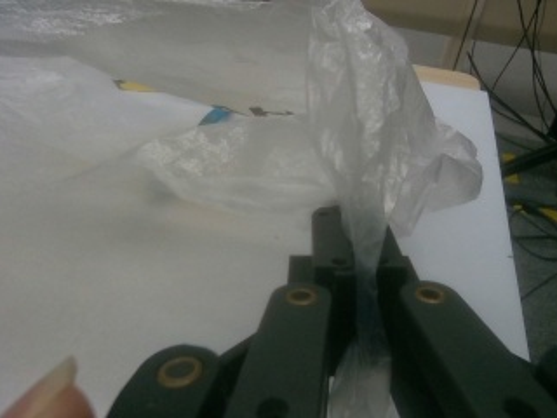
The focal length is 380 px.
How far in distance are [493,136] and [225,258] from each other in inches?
11.28

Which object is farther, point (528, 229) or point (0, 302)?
point (528, 229)

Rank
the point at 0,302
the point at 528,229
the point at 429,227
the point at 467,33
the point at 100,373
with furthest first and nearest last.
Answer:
the point at 467,33 > the point at 528,229 > the point at 429,227 > the point at 0,302 > the point at 100,373

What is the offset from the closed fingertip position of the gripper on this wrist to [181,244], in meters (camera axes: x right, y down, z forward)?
(-0.083, 0.017, 0.149)

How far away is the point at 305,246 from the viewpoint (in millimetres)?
258

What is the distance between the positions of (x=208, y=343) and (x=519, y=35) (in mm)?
1642

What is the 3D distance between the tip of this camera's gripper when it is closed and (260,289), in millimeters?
134

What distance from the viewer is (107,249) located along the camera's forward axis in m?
0.26

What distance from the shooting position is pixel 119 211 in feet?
0.93

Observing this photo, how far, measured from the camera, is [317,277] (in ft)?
0.27

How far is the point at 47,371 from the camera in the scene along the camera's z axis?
202mm

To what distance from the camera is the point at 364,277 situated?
81mm

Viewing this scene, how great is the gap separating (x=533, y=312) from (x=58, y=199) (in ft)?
3.69

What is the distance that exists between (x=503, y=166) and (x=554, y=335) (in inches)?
23.79

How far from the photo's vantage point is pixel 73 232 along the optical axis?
10.54 inches

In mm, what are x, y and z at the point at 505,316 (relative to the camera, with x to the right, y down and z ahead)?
(138, 65, 218)

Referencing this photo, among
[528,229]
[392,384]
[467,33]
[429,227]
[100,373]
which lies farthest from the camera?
[467,33]

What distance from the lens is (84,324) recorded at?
220 mm

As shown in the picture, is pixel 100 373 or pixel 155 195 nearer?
pixel 100 373

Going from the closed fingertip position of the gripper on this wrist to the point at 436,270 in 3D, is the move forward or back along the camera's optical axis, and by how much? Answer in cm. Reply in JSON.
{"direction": "forward", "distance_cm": 13.2}

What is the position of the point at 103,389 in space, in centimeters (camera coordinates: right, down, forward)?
(-8.7, 9.0, 19.5)

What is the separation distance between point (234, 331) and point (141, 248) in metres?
0.09

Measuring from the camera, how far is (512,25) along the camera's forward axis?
1.33m

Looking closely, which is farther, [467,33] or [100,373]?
[467,33]

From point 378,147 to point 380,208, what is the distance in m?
0.02

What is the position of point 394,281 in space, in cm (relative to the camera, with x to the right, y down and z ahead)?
(2.5, 1.5, 7.9)

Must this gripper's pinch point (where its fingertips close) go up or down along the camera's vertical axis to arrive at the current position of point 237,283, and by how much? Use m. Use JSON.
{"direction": "down", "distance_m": 0.039}
